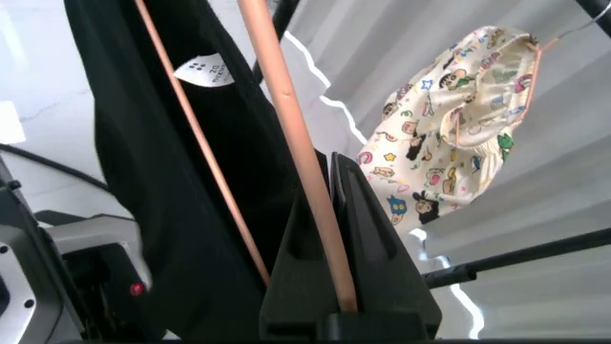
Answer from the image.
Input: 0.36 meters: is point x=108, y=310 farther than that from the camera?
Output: yes
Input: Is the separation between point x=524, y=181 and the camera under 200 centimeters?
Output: yes
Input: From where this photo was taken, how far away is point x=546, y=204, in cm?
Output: about 107.5 centimeters
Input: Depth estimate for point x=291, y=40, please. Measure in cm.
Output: about 182.3 centimeters
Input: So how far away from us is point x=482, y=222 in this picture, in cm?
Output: about 128.4 centimeters
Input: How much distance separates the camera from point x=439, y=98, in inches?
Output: about 21.5 inches
